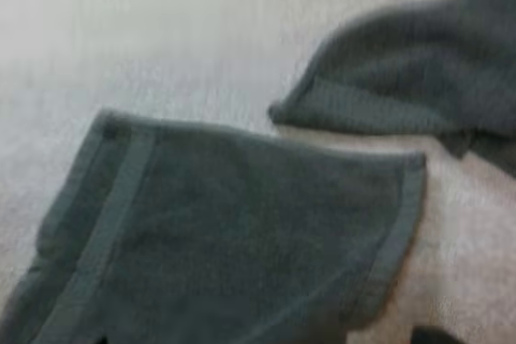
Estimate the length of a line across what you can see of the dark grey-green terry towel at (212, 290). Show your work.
True span ~ 23.3 cm
Edge pixels: (31, 266), (376, 312)
Span in the image = sqrt((376 - 31)**2 + (312 - 266)**2) = 348 px
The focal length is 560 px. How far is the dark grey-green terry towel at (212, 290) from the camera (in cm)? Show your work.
Depth = focal length * true span / span in the image = 560 * 23.3 / 348 = 37.5 cm
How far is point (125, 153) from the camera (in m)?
0.413
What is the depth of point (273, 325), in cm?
32.7
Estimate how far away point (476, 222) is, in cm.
32.5
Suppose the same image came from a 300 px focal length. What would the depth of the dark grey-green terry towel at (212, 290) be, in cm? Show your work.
Depth = focal length * true span / span in the image = 300 * 23.3 / 348 = 20.1 cm
